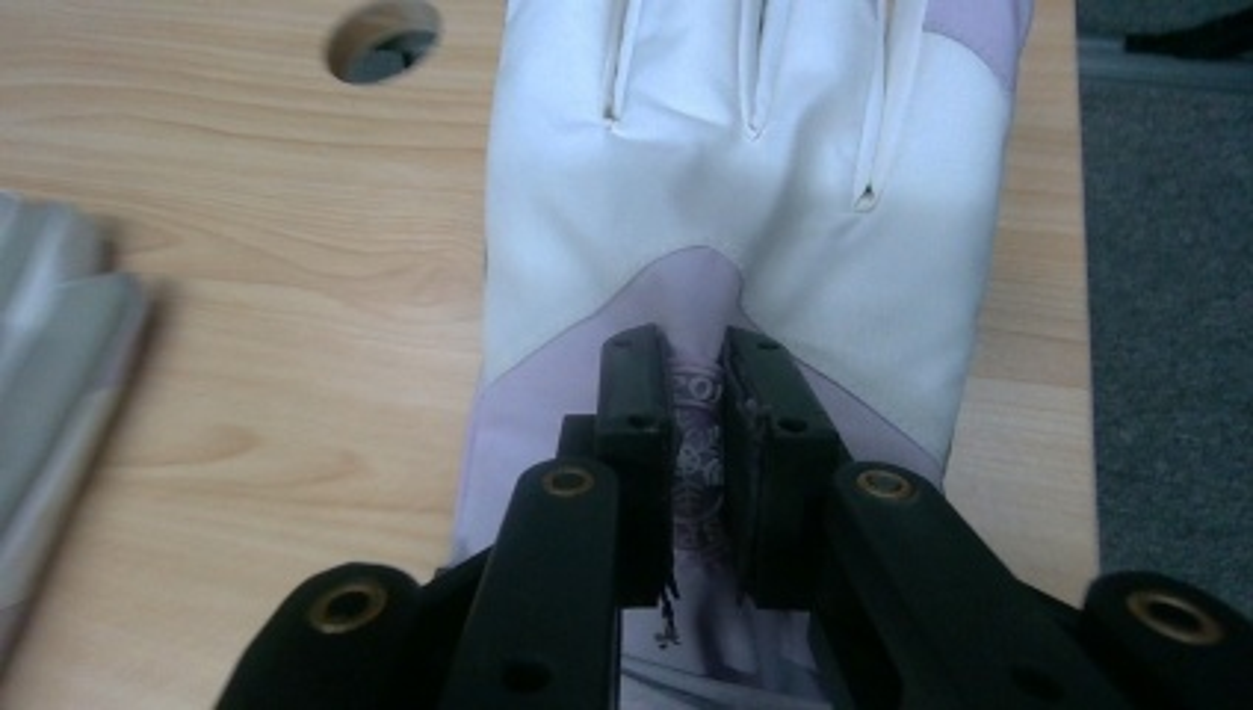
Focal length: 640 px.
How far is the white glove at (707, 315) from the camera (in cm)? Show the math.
Actual size: about 9.9 cm
Edge pixels: (490, 281), (968, 356)
Size in the image = sqrt((968 - 490)^2 + (356 - 281)^2) = 484 px
Depth = focal length * actual size / size in the image = 640 * 9.9 / 484 = 13.1 cm
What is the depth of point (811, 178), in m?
0.131
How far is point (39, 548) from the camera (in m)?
0.176
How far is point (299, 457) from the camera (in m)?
0.186
